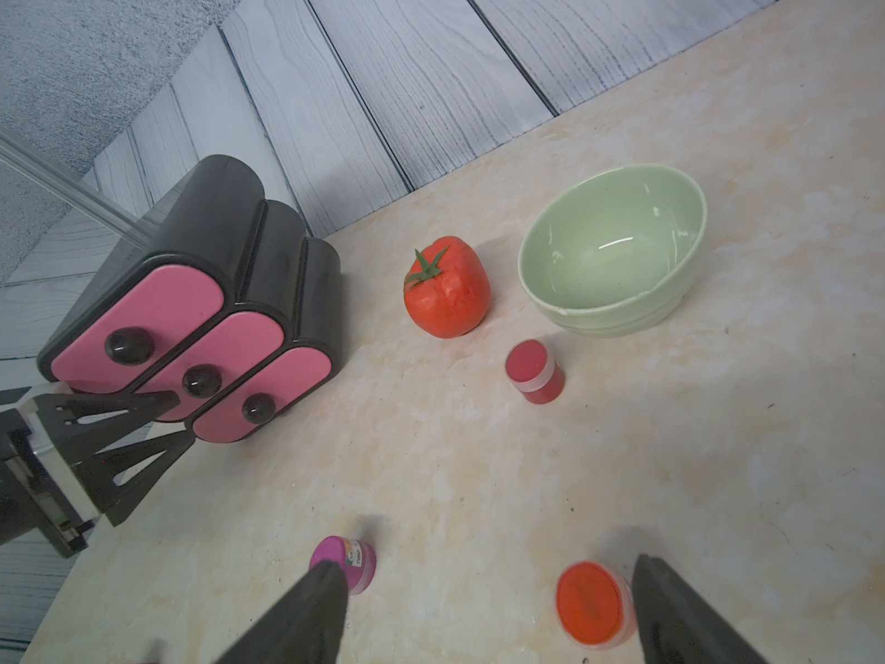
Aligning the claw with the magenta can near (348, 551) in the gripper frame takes 9.9 cm to the left and 14.0 cm down.
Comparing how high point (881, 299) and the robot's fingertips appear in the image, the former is higher.
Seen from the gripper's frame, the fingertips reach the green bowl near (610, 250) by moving 8.6 cm to the right, 2.7 cm up and 21.6 cm forward.
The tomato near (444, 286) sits 22.4 cm from the gripper's fingertips.
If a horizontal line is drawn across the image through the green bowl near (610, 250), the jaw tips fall below it.
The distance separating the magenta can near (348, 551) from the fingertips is 20.3 cm.
